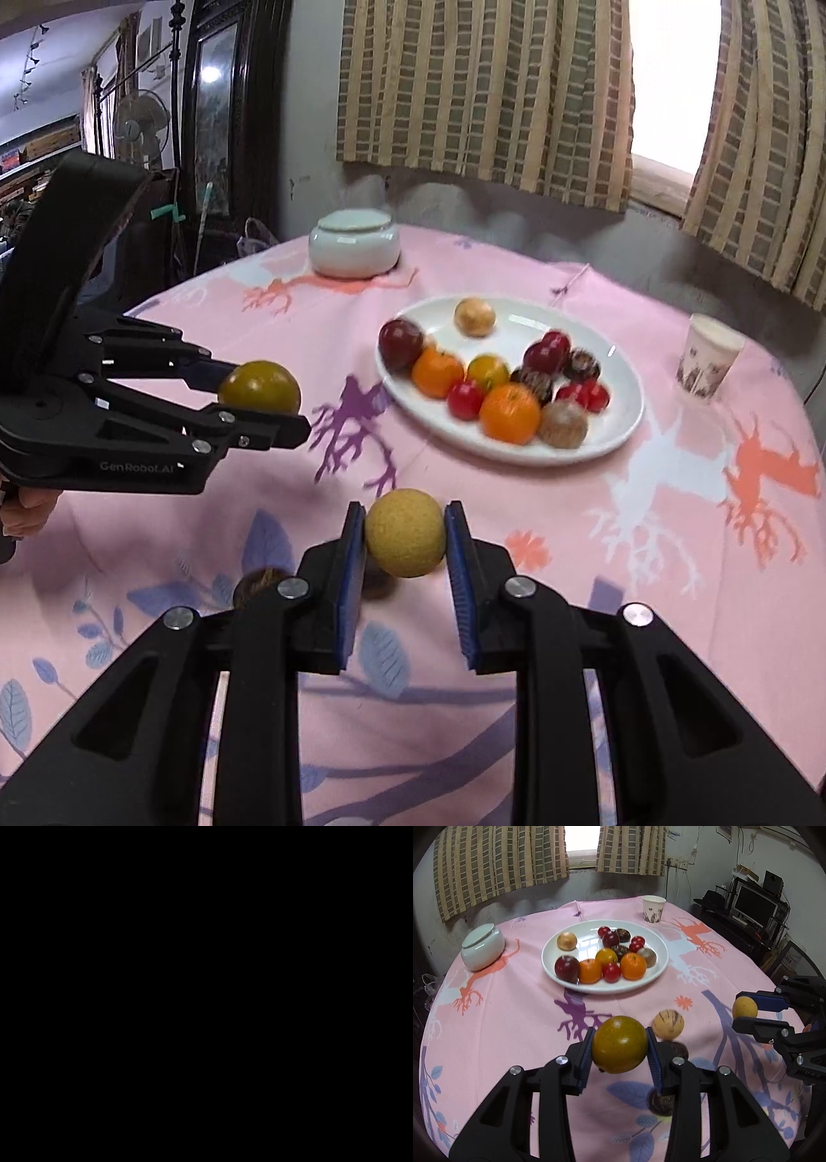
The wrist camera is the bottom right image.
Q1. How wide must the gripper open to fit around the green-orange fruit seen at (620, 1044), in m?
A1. Roughly 0.035m.

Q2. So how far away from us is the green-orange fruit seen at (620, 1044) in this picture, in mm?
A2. Roughly 88mm.

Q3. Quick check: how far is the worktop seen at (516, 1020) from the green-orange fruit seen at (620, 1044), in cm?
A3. Roughly 20.4cm.

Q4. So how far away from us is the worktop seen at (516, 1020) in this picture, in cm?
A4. Roughly 21.0cm.

